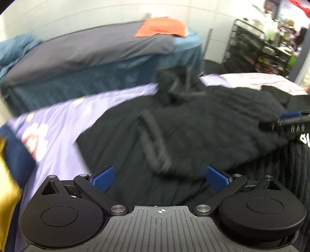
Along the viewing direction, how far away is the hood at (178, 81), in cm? The hood at (178, 81) sits about 36.6 cm away.
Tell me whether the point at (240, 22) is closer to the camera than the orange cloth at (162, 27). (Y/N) N
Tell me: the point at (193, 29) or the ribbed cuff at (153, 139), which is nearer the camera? The ribbed cuff at (153, 139) is in front.
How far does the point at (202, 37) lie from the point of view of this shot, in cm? Approximately 115.1 cm.
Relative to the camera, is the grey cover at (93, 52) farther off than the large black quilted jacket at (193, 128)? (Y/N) Y
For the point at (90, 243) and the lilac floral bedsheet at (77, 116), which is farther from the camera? That's the lilac floral bedsheet at (77, 116).
